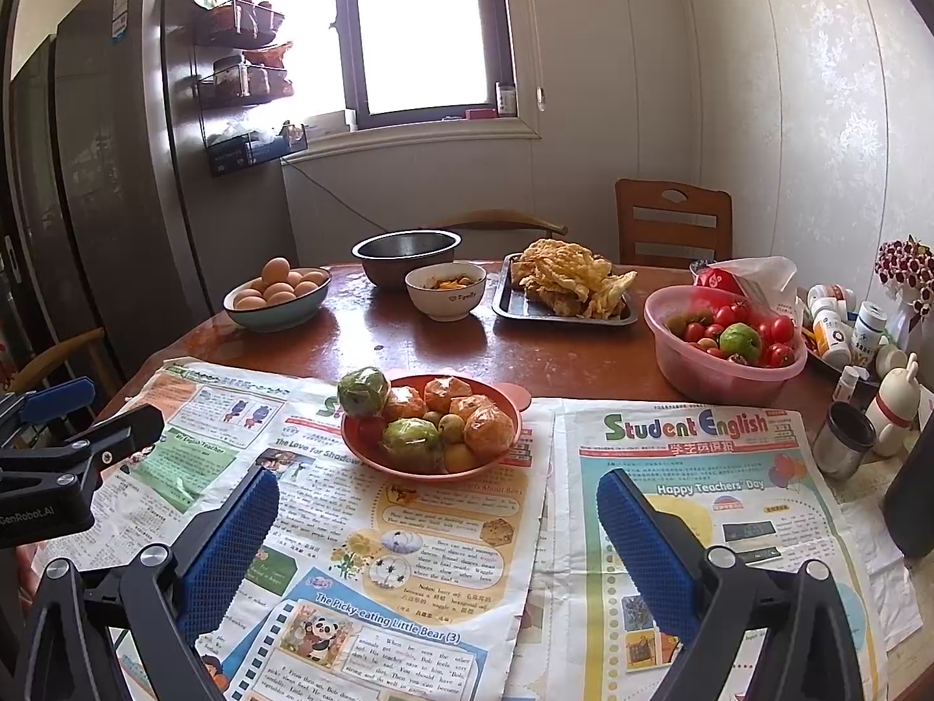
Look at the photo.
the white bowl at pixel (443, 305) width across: 102 mm
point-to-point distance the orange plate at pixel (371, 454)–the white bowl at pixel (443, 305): 259 mm
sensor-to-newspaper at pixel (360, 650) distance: 193 mm
